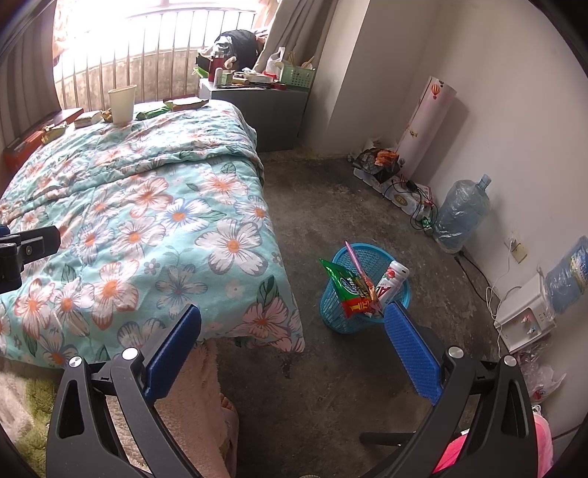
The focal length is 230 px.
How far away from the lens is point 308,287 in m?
0.80

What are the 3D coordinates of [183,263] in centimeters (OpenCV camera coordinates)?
(-10.6, 2.3, 20.0)

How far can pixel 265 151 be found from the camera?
4.414 feet

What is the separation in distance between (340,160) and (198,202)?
140.3cm

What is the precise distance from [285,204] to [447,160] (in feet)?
3.66

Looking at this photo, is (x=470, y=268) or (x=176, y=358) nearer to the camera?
(x=176, y=358)

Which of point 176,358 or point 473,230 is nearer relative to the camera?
point 176,358

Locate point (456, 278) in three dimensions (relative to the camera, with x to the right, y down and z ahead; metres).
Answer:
(0.899, 0.215, 1.009)

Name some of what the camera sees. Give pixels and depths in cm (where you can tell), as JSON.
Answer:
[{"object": "grey nightstand", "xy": [264, 117], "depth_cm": 114.8}, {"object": "white bottle", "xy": [393, 281], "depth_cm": 60.3}, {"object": "blue basket", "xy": [334, 307]}]

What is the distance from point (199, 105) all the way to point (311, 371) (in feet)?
2.63

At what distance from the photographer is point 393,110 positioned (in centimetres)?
135.3

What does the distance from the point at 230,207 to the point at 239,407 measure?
56.3 cm

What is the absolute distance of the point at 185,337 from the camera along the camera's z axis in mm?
87

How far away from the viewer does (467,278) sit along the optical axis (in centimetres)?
103.6

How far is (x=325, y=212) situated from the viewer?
1.09 meters

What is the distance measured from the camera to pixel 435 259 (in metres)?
1.07

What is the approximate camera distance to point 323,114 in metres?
1.27
